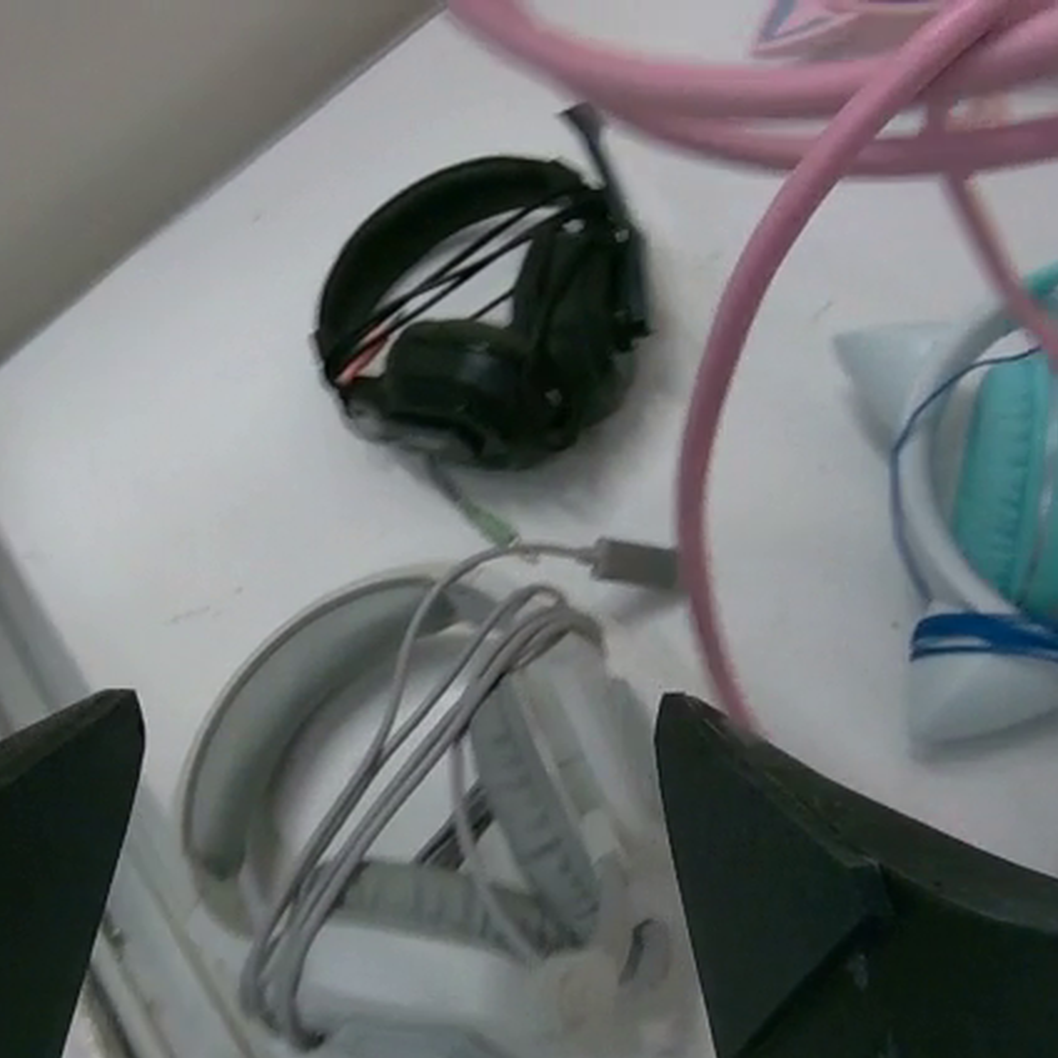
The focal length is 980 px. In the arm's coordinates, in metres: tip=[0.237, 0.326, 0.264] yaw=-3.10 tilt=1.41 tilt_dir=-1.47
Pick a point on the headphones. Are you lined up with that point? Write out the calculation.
Headphones: at (472, 393)
Where the gripper would land if lowered vertically: (589, 922)
Error right in the image: about -0.037 m
Error up in the image: about 0.222 m
Image right, in the arm's axes = (cos(yaw), sin(yaw)) = (cos(-3.10), sin(-3.10)) = (-0.999, -0.042)
Image up, in the arm's axes = (-sin(yaw), cos(yaw)) = (0.042, -0.999)
Move = error right * image right + error up * image up = -0.037 * (-0.999, -0.042) + 0.222 * (0.042, -0.999) = (0.046, -0.220) m
New position = tip + move = (0.237, 0.326) + (0.046, -0.220) = (0.283, 0.106) m
Length of the move = sqrt(0.046^2 + (-0.220)^2) = 0.225 m
Lined up (within 0.02 m)? 0.225 >= 0.02, so no
